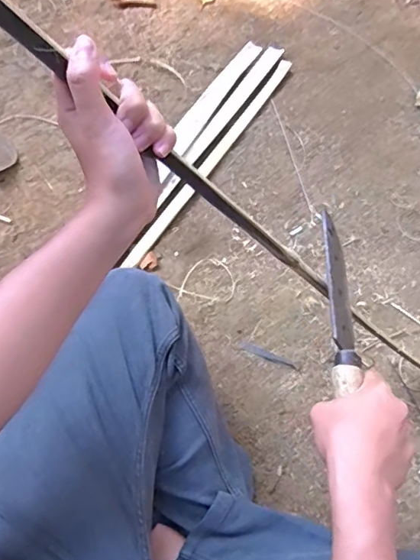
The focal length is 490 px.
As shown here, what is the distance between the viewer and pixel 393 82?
1.076 m

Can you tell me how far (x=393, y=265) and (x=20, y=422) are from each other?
2.203 ft

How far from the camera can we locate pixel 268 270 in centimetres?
88.5

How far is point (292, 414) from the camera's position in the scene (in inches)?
29.43

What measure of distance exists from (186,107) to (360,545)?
3.097ft

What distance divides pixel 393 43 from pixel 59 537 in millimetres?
1189

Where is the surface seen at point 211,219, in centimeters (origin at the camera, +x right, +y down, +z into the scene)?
(0.5, -11.4, 95.4)

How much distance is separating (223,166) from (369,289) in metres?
0.382

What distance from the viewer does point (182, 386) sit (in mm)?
591

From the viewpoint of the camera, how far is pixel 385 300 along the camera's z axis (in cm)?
83.8

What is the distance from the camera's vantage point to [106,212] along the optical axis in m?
0.391

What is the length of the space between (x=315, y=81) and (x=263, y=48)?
153 millimetres

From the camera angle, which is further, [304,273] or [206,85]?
[206,85]

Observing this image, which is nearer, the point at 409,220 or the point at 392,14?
the point at 409,220

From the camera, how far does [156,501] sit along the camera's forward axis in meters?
0.587

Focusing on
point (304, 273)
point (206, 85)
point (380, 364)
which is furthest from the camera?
point (206, 85)

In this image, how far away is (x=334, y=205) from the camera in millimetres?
948

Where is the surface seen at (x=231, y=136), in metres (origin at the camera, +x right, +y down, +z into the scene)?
(0.045, -0.292, 1.032)

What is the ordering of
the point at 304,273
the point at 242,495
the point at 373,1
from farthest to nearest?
the point at 373,1 → the point at 242,495 → the point at 304,273

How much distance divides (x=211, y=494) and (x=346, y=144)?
74.6 centimetres

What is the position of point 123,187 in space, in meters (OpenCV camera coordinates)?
(-0.066, -0.070, 0.388)

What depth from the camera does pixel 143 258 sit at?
0.893m

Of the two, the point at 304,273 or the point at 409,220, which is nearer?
the point at 304,273
